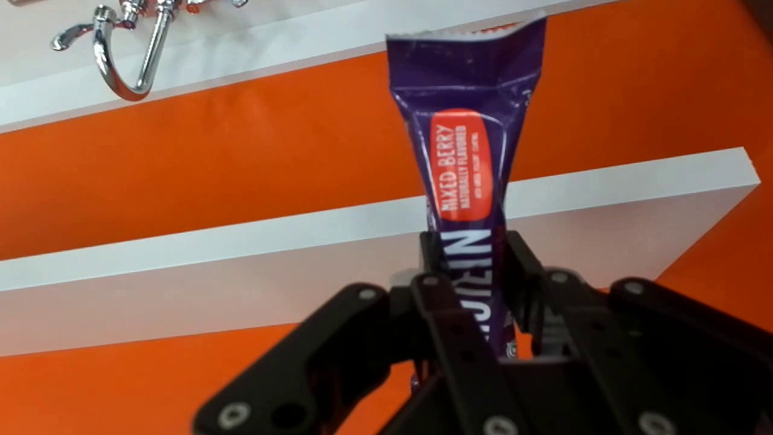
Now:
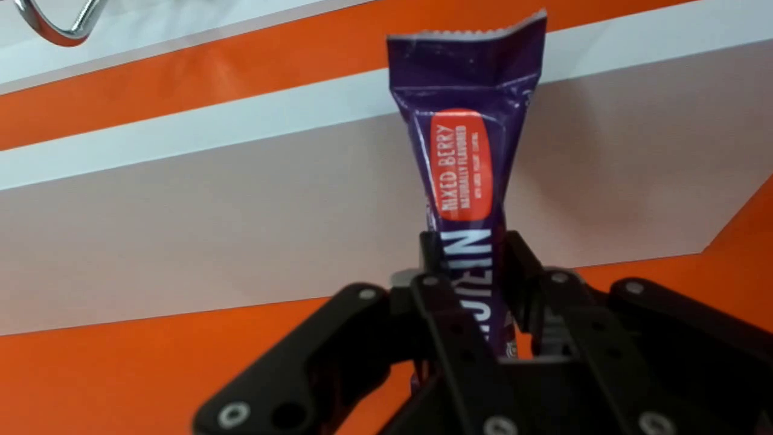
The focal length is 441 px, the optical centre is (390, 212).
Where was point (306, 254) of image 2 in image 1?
hidden
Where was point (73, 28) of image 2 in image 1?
[139, 83]
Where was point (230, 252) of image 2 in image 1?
[316, 294]
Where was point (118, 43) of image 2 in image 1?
[160, 80]
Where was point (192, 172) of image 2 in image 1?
[315, 256]
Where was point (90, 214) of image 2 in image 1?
[230, 277]
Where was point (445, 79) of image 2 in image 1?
moved
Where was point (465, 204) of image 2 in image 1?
moved
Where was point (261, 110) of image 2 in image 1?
[365, 219]
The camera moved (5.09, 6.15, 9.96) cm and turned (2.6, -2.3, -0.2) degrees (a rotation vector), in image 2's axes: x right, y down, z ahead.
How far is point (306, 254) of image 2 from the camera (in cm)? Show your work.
In image 1: hidden, so can't triangulate
Depth ≈ 27.9 cm
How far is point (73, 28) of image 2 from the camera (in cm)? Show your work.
In image 1: (139, 83)
Lens distortion: small
With the camera's turn undone = (139, 83) rotated by (-2.6, 2.3, 0.2) degrees = (165, 106)
Disparity in x = 165 − 73 = 92 px
Pixels from centre = 165 − 390 = -225 px
Depth = (focal length × move right − pixels from centre × move ahead) ÷ disparity = (441 × 5.09 − (-225) × 9.96) ÷ 92 = (2244.69 − (-2241)) ÷ 92 = 4485.69 ÷ 92 = 48.8 cm
